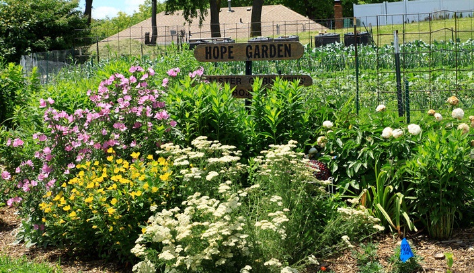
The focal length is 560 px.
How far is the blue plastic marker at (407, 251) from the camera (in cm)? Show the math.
Edge pixels: (401, 239), (409, 258)
Physical size across the view ≈ 14.9 cm
Size in pixels = sqrt((409 - 401)^2 + (258 - 239)^2) = 21 px
Distance = focal length * physical size / size in pixels = 560 * 14.9 / 21 = 397.3 cm
